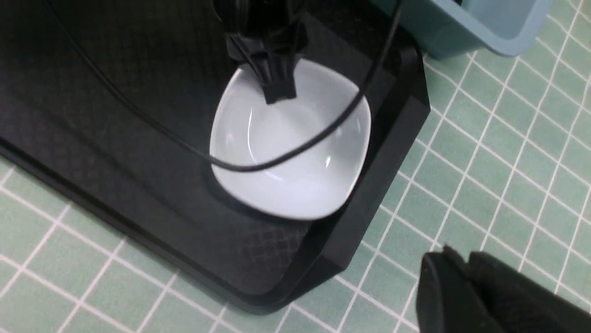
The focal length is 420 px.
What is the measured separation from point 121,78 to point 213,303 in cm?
20.4

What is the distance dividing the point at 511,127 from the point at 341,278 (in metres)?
0.262

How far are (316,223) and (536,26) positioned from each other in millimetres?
265

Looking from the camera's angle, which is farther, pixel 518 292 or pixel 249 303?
pixel 249 303

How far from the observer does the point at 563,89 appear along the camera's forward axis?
0.503 meters

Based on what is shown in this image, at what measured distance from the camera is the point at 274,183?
0.367 meters

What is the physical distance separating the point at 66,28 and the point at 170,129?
0.116 m

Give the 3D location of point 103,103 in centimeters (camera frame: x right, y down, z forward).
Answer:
(-16.6, -5.8, 34.9)

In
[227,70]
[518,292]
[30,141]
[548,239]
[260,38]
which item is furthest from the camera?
[548,239]

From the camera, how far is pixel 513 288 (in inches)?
3.47

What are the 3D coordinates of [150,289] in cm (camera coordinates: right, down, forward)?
(-12.3, 9.2, 33.6)

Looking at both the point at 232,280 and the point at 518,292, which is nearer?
the point at 518,292

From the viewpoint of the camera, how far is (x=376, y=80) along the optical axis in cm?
42.9

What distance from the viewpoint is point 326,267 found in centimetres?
35.2

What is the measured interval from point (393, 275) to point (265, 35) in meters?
0.248

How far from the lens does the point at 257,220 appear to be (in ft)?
1.202

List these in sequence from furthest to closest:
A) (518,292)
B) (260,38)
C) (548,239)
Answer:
(548,239)
(260,38)
(518,292)

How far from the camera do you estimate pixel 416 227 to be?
415 millimetres

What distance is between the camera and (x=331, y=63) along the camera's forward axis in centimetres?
41.7

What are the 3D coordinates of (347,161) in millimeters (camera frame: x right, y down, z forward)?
(39, -11, 374)

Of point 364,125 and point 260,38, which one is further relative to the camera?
point 364,125

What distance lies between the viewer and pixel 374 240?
0.400 metres

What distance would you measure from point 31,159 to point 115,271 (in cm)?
10.9
